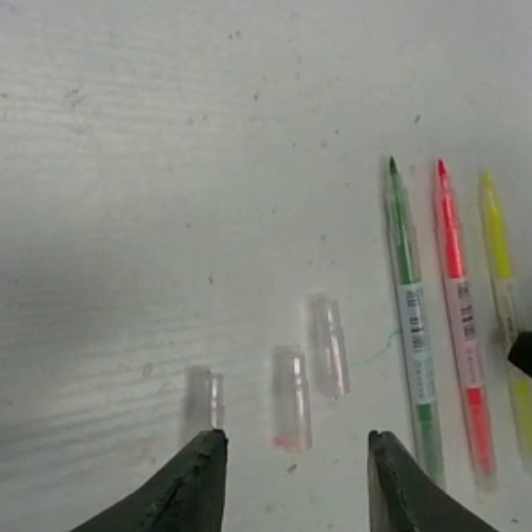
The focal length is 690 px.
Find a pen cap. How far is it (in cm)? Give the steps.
Pixel: (327, 334)
Endpoints: (324, 296), (335, 398)
Apparent size = sqrt((335 - 324)^2 + (398 - 296)^2) = 103 px
Real size: about 3.7 cm
Depth = focal length * real size / apparent size = 690 * 3.7 / 103 = 24.8 cm
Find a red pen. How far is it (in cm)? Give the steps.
Pixel: (461, 311)
Endpoints: (437, 164), (489, 488)
Apparent size = sqrt((489 - 437)^2 + (488 - 164)^2) = 328 px
Real size: about 14.2 cm
Depth = focal length * real size / apparent size = 690 * 14.2 / 328 = 29.9 cm
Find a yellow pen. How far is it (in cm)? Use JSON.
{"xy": [524, 408], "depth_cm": 31.8}
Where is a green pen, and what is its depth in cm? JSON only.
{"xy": [401, 234], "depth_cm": 24.9}
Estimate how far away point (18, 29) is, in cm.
16.8
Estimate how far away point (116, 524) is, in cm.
9.4
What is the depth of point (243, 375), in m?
0.22
